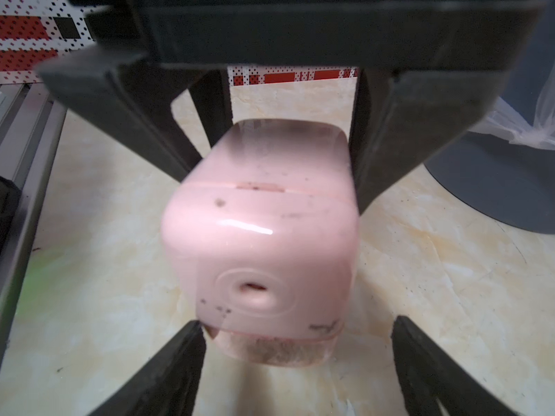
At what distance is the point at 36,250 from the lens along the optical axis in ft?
0.602

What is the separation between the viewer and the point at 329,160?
0.070 metres

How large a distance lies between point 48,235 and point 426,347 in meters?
0.252

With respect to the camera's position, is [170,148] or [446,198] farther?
[446,198]

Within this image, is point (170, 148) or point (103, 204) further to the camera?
point (103, 204)

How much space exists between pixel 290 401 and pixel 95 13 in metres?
0.170

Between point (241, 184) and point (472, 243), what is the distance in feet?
0.802

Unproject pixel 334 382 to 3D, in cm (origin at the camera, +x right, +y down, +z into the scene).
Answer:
(3.4, 9.4, 13.4)

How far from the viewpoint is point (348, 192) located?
61mm

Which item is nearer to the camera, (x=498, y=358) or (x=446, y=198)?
(x=498, y=358)

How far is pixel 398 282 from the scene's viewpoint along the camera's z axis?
177 mm

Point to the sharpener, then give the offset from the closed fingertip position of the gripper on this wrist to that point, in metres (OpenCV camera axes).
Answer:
[263,234], offset (-0.012, -0.044, -0.041)

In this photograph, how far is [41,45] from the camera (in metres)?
0.326

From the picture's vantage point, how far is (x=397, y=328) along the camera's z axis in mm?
89

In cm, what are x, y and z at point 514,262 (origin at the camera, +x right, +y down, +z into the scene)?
(21.4, 4.6, 19.4)

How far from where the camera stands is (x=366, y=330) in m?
0.153

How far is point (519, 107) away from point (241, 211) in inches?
9.59

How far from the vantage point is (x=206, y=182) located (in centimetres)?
6.3

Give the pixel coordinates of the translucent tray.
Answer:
(273, 351)
